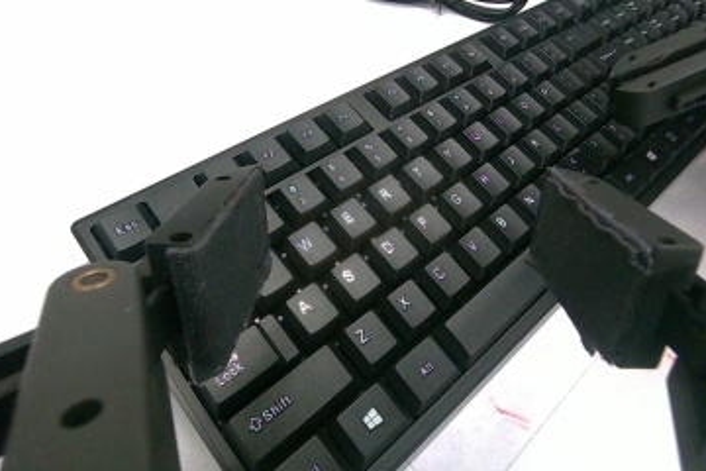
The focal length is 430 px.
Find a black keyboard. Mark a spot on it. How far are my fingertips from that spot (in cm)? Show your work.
Where the fingertips would meet: pixel (391, 217), depth ≈ 10.8 cm
Black keyboard: pixel (404, 299), depth ≈ 14.8 cm
Forward = object depth - fingertip depth = 14.8 - 10.8 = 4.0 cm
Right of the fingertips ≈ 0.6 cm
Down from the fingertips ≈ 2.7 cm
Distance = √(forward² + right² + down²) = √(4.0² + 0.6² + 2.7²) = 4.9 cm
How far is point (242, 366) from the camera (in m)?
0.128
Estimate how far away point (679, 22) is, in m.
0.283
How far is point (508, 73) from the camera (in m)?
0.217
